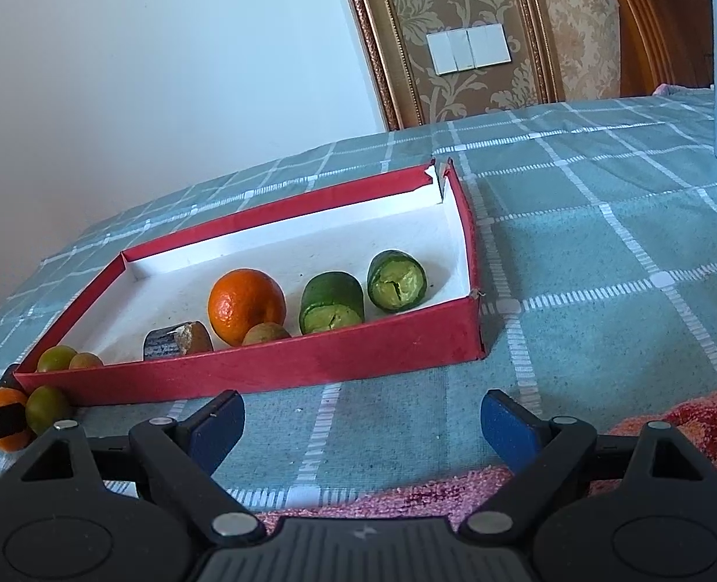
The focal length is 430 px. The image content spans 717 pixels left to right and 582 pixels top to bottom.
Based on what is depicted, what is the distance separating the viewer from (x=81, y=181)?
829 mm

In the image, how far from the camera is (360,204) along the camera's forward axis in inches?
13.09

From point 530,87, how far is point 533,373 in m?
0.836

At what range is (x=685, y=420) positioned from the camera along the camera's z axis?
4.09 inches

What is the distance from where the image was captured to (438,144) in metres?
0.486

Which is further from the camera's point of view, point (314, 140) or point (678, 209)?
point (314, 140)

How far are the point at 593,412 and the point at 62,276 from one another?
0.622m

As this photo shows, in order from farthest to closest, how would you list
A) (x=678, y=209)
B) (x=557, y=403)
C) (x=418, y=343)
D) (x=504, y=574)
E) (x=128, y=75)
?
1. (x=128, y=75)
2. (x=678, y=209)
3. (x=418, y=343)
4. (x=557, y=403)
5. (x=504, y=574)

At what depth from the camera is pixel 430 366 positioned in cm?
18.4

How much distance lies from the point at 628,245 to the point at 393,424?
0.568 ft

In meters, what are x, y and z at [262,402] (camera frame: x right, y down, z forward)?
(-0.046, 0.053, 0.199)

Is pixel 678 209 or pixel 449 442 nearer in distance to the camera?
pixel 449 442

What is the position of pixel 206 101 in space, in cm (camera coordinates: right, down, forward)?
(-31.8, -39.6, 80.6)

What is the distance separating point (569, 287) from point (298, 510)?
6.52 inches

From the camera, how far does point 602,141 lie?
0.376 metres

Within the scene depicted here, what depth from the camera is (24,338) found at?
36.3 centimetres

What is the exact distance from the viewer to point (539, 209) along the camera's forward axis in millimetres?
286

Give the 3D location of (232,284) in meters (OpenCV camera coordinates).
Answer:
(-0.065, -0.003, 0.218)

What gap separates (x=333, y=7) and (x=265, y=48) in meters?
0.163

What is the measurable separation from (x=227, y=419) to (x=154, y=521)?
0.063 meters

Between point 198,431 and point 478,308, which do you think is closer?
point 198,431

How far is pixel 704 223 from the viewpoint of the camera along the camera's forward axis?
212 mm

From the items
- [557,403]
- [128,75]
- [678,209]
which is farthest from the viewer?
[128,75]
